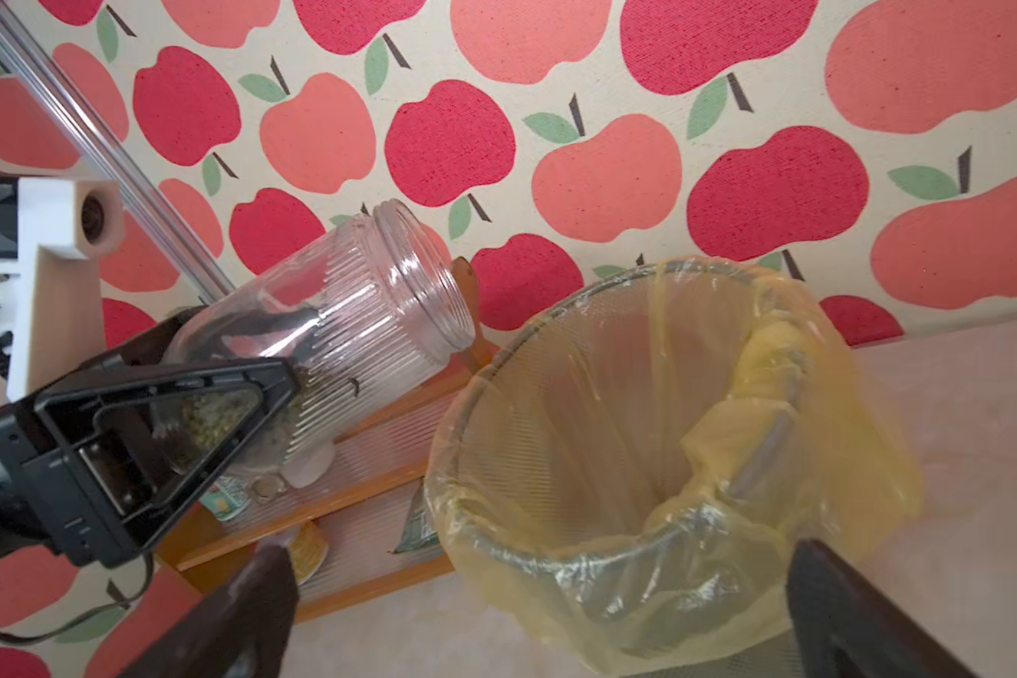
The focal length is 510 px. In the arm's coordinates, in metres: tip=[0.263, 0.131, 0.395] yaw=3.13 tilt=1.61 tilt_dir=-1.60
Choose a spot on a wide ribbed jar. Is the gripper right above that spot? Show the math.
Wide ribbed jar: pixel (367, 307)
Where the gripper would land: below the image
Gap right in the image ≈ -0.067 m
Gap up in the image ≈ 0.124 m
Image right, in the arm's axes = (cos(yaw), sin(yaw)) = (cos(3.13), sin(3.13)) = (-1.000, 0.012)
Image up, in the arm's axes = (-sin(yaw), cos(yaw)) = (-0.012, -1.000)
Move = gap right * image right + gap up * image up = -0.067 * (-1.000, 0.012) + 0.124 * (-0.012, -1.000) = (0.066, -0.125) m
Target = tip + move = (0.263, 0.131) + (0.066, -0.125) = (0.329, 0.006) m
Distance to move = sqrt(0.066^2 + (-0.125)^2) = 0.141 m
Lined up (within 0.02 m)? 0.141 >= 0.02, so no
